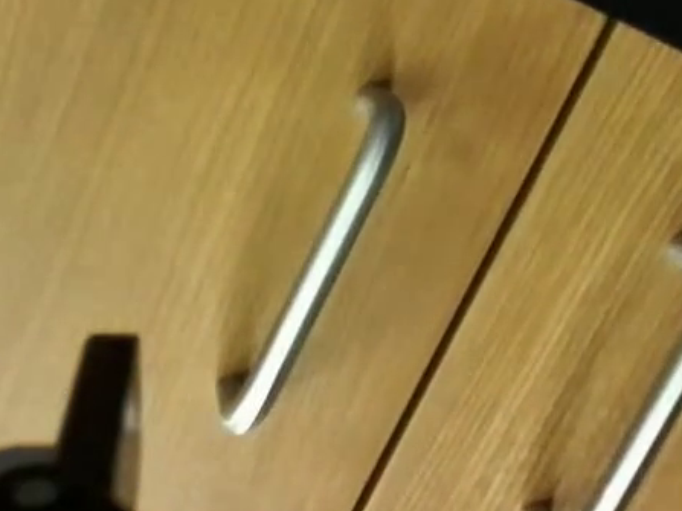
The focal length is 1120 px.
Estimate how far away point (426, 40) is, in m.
0.31
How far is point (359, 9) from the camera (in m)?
0.31
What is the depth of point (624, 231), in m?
0.33
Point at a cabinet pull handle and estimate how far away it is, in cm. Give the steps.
Position in the image: (249, 388)
Endpoints: (230, 430), (392, 93)
Size in the image = √((392 - 230)² + (430 - 93)²) = 374 px
Real size ≈ 10.0 cm
Distance from the camera = focal length · real size / size in the image = 1120 · 10.0 / 374 = 29.9 cm
